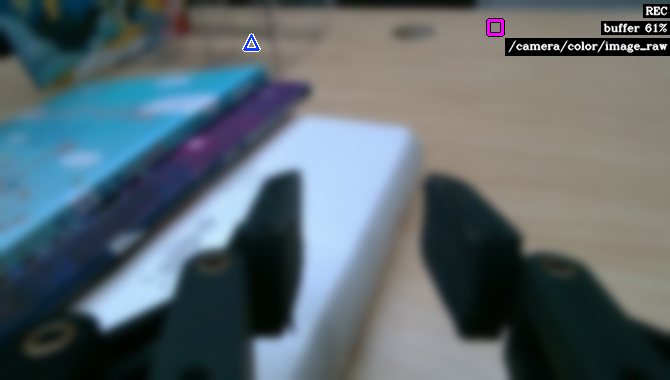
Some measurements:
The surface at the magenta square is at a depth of 0.42 metres.
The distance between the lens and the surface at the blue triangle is 0.46 metres.
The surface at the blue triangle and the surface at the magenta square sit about 0.29 metres from each other.
